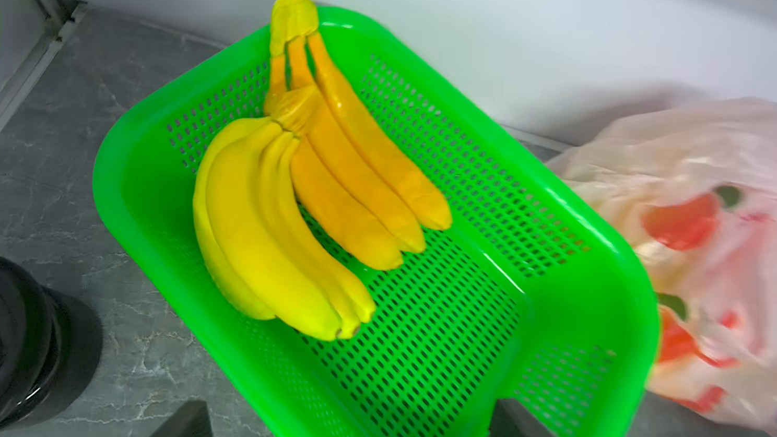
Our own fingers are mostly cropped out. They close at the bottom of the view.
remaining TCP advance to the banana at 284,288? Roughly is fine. around 12 centimetres
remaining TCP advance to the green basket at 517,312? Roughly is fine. around 20 centimetres
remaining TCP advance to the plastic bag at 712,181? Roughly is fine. around 18 centimetres
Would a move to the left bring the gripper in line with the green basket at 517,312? no
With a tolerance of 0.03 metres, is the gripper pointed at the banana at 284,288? no
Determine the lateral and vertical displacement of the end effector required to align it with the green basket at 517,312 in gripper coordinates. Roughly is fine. 17 centimetres to the right; 14 centimetres down
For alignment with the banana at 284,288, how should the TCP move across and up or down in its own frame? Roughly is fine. 4 centimetres to the left; 4 centimetres down
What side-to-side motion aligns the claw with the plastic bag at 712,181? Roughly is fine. 27 centimetres to the right
